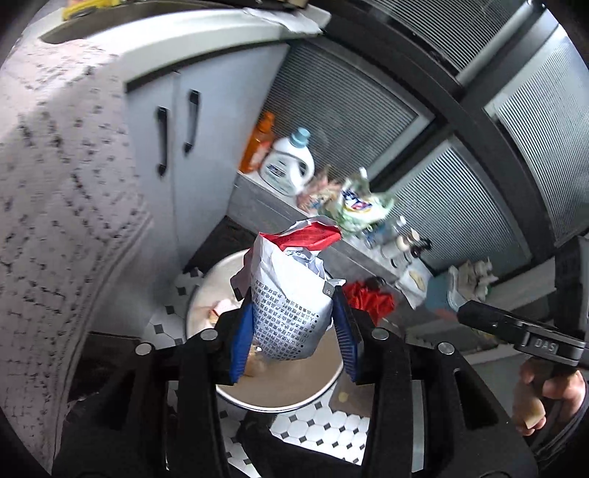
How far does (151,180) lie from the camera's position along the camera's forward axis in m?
0.28

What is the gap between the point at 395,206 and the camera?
0.78 m

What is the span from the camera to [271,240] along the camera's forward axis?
0.12m

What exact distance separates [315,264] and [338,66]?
0.62 metres

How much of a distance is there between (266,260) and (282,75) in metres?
0.67

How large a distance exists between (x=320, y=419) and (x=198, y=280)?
87.3 centimetres

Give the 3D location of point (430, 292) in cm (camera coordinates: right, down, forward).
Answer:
(62.4, 25.4, 87.9)

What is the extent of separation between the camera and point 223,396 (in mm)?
218

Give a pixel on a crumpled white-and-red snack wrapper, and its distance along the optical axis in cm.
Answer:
[291, 290], 10.9 cm

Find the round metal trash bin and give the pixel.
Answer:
(265, 389)

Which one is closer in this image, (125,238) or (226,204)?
(125,238)

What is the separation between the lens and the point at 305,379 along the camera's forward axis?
312 millimetres

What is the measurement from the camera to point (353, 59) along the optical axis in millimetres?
460

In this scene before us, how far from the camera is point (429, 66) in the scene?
1.261ft

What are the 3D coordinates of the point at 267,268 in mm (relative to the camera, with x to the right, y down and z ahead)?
(-13, 15, 110)

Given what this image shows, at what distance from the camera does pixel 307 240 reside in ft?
0.41

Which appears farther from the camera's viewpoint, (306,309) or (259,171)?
(259,171)

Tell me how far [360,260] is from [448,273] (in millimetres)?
422

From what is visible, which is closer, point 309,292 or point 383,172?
point 309,292
